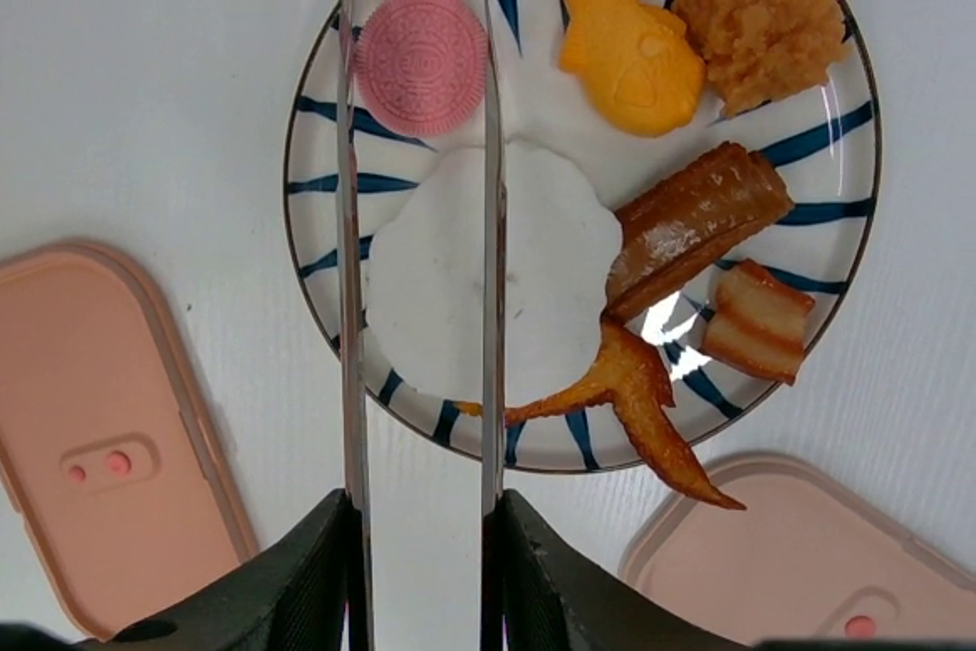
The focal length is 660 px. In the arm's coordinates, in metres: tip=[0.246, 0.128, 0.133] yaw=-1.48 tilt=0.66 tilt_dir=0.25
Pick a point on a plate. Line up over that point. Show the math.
Plate: at (820, 135)
Where the gripper would land: (457, 403)
Error right in the picture ~ 0.121 m
Error up in the picture ~ 0.095 m
Picture right, in the arm's axes = (cos(yaw), sin(yaw)) = (cos(-1.48), sin(-1.48)) = (0.091, -0.996)
Picture up, in the arm's axes = (-sin(yaw), cos(yaw)) = (0.996, 0.091)
Move = error right * picture right + error up * picture up = 0.121 * (0.091, -0.996) + 0.095 * (0.996, 0.091) = (0.106, -0.112) m
Target = tip + move = (0.246, 0.128) + (0.106, -0.112) = (0.352, 0.016) m
Length of the move = sqrt(0.106**2 + (-0.112)**2) = 0.154 m
Lined up before the move (within 0.02 m)? 0.154 >= 0.02, so no
